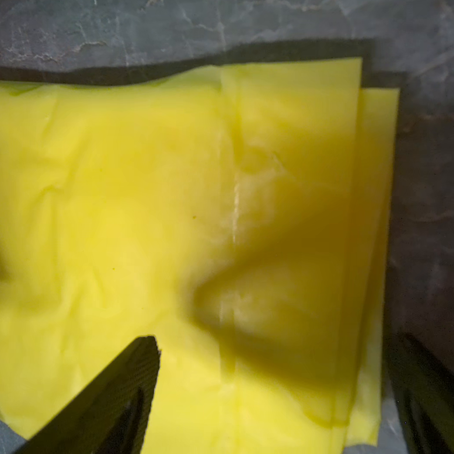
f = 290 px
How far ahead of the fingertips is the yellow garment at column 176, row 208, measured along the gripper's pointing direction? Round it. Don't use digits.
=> three centimetres
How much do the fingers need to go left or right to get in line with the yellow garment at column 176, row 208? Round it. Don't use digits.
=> three centimetres left
